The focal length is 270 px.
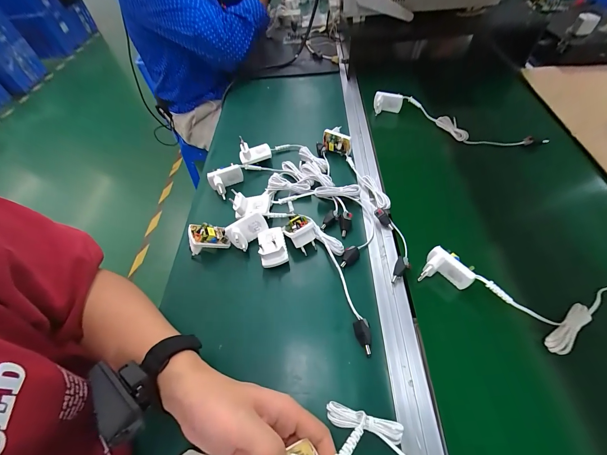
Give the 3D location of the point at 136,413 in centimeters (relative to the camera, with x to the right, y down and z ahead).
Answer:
(-13.6, 15.1, 21.8)

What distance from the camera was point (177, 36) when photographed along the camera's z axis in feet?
2.430

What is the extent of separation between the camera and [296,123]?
72.0 cm

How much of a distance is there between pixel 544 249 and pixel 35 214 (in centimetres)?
102.6

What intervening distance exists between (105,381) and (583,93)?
949mm

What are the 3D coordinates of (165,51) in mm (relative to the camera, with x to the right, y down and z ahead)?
(-420, -536, 820)

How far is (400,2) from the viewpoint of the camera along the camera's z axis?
0.664 meters

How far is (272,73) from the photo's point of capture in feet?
2.552

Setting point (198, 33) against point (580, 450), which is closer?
point (580, 450)

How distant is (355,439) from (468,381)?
29.8 centimetres

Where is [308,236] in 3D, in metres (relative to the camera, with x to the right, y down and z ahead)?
(0.008, 0.013, 0.394)

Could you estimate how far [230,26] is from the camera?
67.7 cm

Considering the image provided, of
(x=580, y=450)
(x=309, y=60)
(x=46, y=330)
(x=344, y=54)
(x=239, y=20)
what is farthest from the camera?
(x=309, y=60)

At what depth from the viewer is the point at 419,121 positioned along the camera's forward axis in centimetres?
60.3

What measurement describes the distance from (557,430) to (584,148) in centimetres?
51.6

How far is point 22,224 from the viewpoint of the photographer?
279mm

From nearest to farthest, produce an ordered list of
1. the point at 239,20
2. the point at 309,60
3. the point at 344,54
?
the point at 239,20, the point at 344,54, the point at 309,60

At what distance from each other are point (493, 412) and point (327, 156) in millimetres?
494

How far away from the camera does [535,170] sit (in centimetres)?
60.8

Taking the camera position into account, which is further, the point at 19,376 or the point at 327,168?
the point at 327,168

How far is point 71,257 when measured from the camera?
0.295 meters

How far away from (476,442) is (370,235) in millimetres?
339

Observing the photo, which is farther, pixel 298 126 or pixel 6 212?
pixel 298 126
